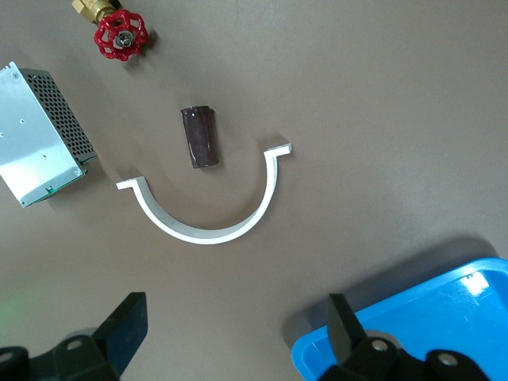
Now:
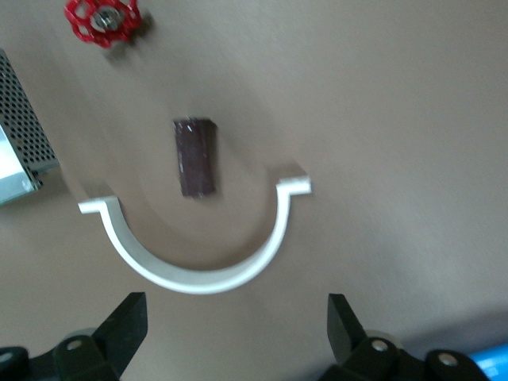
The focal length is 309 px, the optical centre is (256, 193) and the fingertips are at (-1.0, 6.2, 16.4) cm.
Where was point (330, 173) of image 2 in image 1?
[307, 138]
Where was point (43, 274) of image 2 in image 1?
[93, 243]
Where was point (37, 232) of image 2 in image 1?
[86, 211]
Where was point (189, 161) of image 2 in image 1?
[196, 140]
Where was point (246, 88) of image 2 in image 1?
[233, 79]
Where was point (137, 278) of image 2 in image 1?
[166, 237]
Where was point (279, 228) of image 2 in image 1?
[270, 185]
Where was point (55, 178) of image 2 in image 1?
[96, 167]
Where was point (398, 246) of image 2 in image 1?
[370, 191]
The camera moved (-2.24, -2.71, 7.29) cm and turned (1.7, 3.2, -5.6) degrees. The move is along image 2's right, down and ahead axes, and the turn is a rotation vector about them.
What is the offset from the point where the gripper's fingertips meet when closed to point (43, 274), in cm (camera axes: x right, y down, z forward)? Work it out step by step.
Same point in image 1: (93, 243)
Lens distortion: small
With the camera's turn undone = (93, 243) rotated by (-1.7, -3.2, 5.6) degrees = (65, 237)
Parallax in y = 237 − 274 = -37 px
Pixels from centre = 237 − 193 = 44 px
Depth = (focal length × move down − pixels from centre × move ahead) ÷ parallax = (309 × (-2.71) − 44 × 7.29) ÷ (-37) = (-837.39 − 320.76) ÷ (-37) = -1158.15 ÷ (-37) = 31.3 cm
Right of the camera ≈ -21.9 cm
Down from the camera ≈ 8.3 cm
From the fingertips = (right, down, depth) − fingertips = (-21.9, 8.3, 31.3) − (-1.0, 6.2, 16.4) = (-20.9, 2.1, 14.9) cm
If I closed now, would that point be between the fingertips? no
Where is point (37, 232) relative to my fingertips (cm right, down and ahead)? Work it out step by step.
Same point in image 1: (86, 211)
Lens distortion: small
With the camera's turn undone = (86, 211) rotated by (-1.7, -3.2, 5.6) degrees = (61, 203)
Parallax in y = 203 − 232 = -29 px
Pixels from centre = 203 − 193 = 10 px
Depth = (focal length × move down − pixels from centre × move ahead) ÷ parallax = (309 × (-2.71) − 10 × 7.29) ÷ (-29) = (-837.39 − 72.9) ÷ (-29) = -910.29 ÷ (-29) = 31.4 cm
Right of the camera ≈ -22.5 cm
Down from the camera ≈ 4.0 cm
From the fingertips = (right, down, depth) − fingertips = (-22.5, 4.0, 31.4) − (-1.0, 6.2, 16.4) = (-21.5, -2.2, 15.0) cm
If I closed now, would that point be between the fingertips? no
